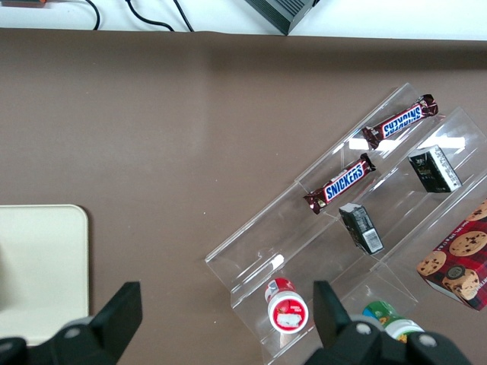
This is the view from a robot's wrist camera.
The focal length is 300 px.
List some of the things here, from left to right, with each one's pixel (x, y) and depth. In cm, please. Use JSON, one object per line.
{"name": "clear plastic organizer tray", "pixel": [265, 243], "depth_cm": 59.6}
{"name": "white bottle with red cap", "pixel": [288, 312], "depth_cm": 39.7}
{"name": "chocolate bar", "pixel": [318, 199], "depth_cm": 52.2}
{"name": "small black box", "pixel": [355, 217], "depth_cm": 44.6}
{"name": "clear plastic organizer tray", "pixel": [413, 221], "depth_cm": 58.7}
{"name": "chocolate bar", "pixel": [425, 106], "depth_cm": 55.6}
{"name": "chocolate bar", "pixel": [432, 167], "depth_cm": 45.7}

